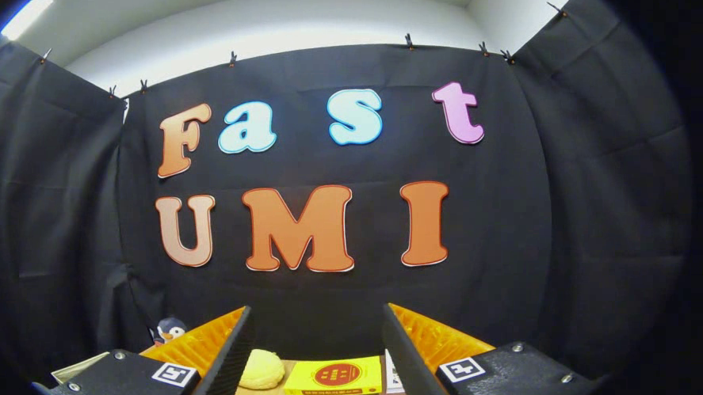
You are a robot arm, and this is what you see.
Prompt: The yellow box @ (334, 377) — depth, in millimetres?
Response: 546

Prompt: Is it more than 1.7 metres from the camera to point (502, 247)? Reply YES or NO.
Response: NO

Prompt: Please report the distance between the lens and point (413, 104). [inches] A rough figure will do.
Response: 33

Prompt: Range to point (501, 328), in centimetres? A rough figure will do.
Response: 73

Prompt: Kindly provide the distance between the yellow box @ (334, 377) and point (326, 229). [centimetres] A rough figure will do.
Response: 52

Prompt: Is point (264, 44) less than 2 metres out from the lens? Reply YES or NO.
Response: YES

